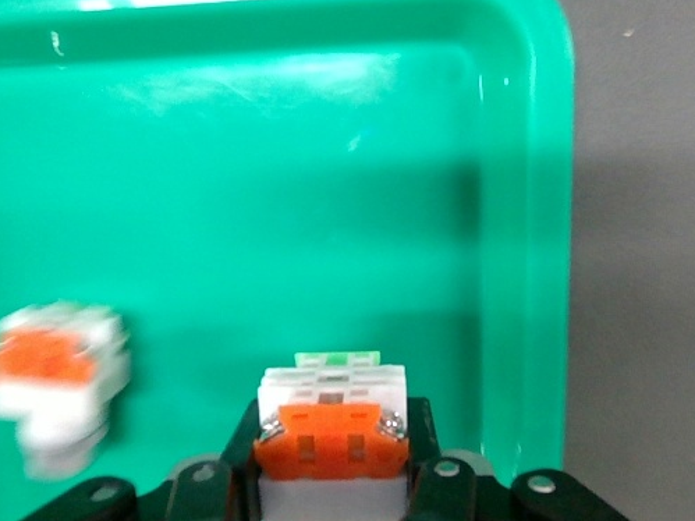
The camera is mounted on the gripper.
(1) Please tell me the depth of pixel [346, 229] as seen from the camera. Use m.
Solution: About 0.210 m
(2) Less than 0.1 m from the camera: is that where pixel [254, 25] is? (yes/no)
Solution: No
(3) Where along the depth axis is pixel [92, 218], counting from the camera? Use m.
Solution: About 0.216 m
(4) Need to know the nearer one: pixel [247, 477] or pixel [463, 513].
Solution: Pixel [463, 513]
